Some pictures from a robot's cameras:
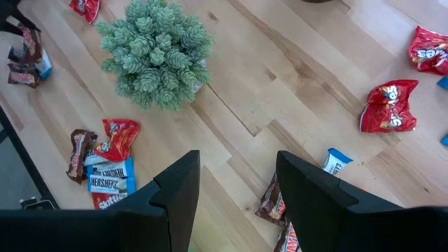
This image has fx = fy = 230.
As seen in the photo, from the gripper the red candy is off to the right.
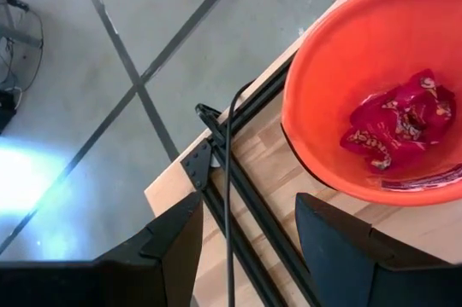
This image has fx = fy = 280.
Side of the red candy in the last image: right.
